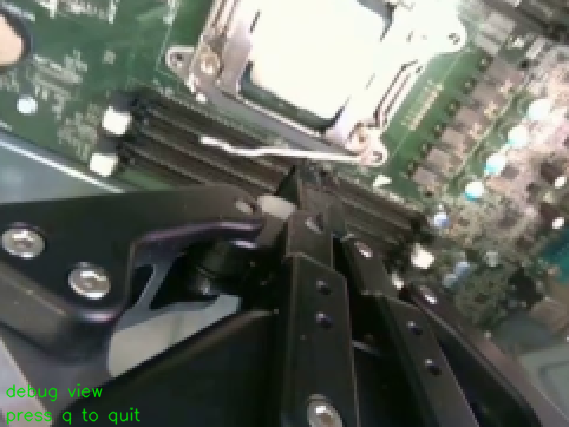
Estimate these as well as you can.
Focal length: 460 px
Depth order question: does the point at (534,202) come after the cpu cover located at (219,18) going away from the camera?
Yes
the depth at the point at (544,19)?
Approximately 17 centimeters
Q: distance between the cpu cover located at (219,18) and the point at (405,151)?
Approximately 10 centimeters
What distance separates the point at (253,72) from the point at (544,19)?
Approximately 11 centimeters
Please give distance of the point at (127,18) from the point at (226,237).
Approximately 12 centimeters
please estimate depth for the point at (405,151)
Approximately 20 centimeters
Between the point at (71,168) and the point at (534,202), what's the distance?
Approximately 21 centimeters
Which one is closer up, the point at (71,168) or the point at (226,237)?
The point at (226,237)
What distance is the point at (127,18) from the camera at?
Approximately 18 centimeters
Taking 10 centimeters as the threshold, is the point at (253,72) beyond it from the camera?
Yes
